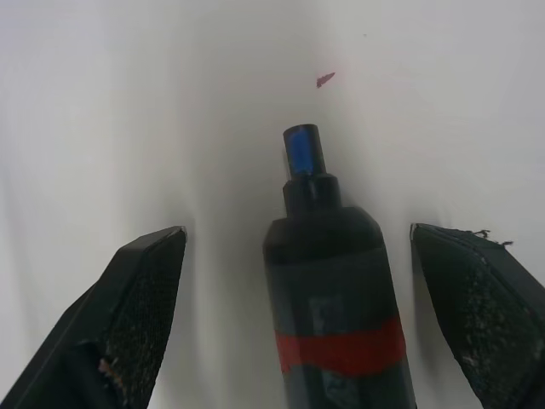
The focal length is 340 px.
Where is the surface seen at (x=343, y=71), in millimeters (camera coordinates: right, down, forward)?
(23, -44, 110)

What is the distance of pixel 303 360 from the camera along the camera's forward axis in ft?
0.260

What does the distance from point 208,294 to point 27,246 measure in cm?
8.2

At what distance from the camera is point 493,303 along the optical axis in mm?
65

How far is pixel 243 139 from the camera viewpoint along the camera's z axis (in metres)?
0.114

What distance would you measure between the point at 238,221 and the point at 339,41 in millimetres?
69

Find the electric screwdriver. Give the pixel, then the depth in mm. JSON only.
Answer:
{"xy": [334, 290], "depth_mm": 81}

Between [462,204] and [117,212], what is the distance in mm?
117

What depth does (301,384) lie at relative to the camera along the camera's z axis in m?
0.080

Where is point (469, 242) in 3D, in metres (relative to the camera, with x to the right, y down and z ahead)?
(0.044, 0.008, 0.075)

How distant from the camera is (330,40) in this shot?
0.111 meters

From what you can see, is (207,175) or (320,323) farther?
(207,175)

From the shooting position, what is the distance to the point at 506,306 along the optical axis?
6.2 cm

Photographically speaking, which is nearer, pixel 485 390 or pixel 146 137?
pixel 485 390

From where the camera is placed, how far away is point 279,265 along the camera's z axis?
0.287ft

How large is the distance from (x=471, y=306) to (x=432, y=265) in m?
0.017

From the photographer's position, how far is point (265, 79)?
115 mm

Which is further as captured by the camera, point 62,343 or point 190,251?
point 190,251
